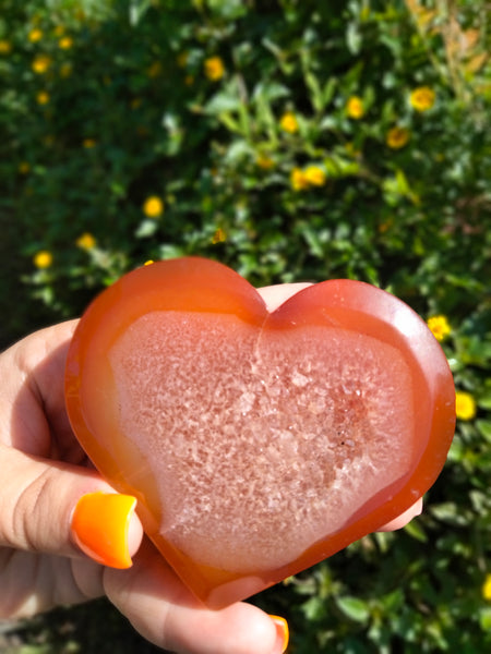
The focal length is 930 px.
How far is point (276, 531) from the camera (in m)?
0.183
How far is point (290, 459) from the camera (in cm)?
18.1
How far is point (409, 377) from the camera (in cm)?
17.9
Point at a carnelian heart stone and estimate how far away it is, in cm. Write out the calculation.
Pixel: (255, 418)
Edge pixels: (66, 388), (448, 447)
Size in the image = √((448 - 66)² + (447 - 388)²) = 387 px
Actual size ≈ 7.6 cm
Distance = focal length · actual size / size in the image = 930 · 7.6 / 387 = 18.3 cm
